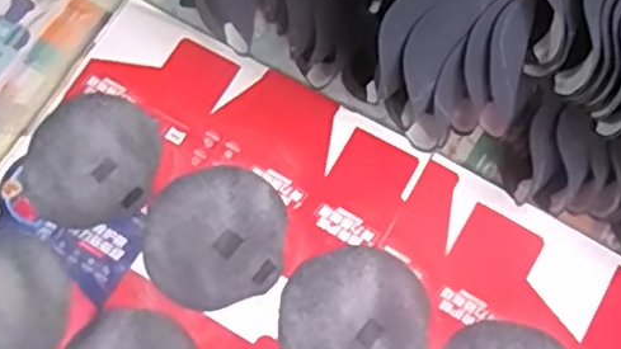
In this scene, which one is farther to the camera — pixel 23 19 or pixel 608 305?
pixel 23 19

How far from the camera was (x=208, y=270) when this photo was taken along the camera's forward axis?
0.775 meters

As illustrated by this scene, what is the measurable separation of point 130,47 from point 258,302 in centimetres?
33.2

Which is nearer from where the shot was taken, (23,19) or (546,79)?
(546,79)

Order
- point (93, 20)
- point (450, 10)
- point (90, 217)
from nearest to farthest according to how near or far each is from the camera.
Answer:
point (450, 10) < point (90, 217) < point (93, 20)

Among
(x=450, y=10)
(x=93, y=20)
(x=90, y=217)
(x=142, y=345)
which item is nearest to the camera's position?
(x=450, y=10)

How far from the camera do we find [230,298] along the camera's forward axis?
0.766 meters

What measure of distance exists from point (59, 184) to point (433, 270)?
40.7 centimetres

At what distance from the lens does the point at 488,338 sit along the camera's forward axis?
2.436 feet

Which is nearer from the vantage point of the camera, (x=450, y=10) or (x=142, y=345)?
(x=450, y=10)

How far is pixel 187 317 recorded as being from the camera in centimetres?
76.0

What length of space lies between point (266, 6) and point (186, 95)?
134 millimetres

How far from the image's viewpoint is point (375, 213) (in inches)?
31.12

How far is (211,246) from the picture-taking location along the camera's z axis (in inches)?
30.84

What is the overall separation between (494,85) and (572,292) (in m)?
0.232

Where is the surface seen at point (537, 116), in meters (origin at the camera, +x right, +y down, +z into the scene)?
(0.219, -0.057, 0.727)

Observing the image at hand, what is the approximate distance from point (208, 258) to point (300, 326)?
11.8 cm

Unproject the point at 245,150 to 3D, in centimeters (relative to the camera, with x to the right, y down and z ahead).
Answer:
(-7.1, -2.7, 82.1)

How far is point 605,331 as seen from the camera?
0.747m

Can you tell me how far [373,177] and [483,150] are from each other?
0.127 m

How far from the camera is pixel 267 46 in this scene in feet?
2.867

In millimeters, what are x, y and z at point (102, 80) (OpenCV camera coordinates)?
(-236, -106, 850)

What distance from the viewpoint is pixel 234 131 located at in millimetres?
828
